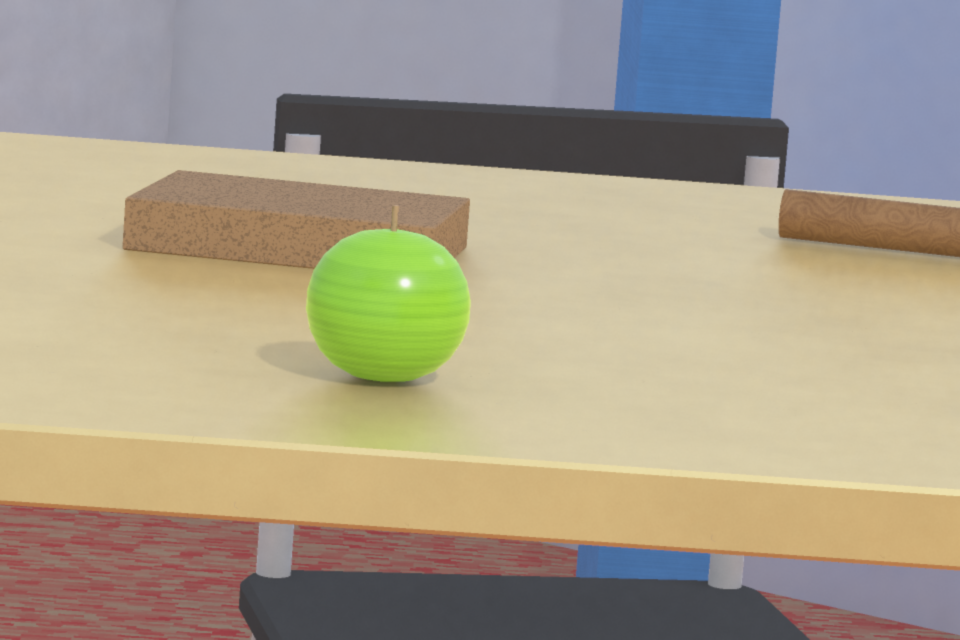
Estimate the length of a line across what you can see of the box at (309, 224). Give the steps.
True span ≈ 16.9 cm
Edge pixels: (125, 207), (466, 240)
Span in the image = √((466 - 125)² + (240 - 207)²) = 343 px
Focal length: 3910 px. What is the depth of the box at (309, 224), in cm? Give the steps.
Distance = focal length · true span / span in the image = 3910 · 16.9 / 343 = 192.7 cm
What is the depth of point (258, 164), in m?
2.126
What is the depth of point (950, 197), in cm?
499.6
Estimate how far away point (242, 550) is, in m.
5.216
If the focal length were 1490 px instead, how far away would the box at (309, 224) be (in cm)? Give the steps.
Distance = focal length · true span / span in the image = 1490 · 16.9 / 343 = 73.4 cm
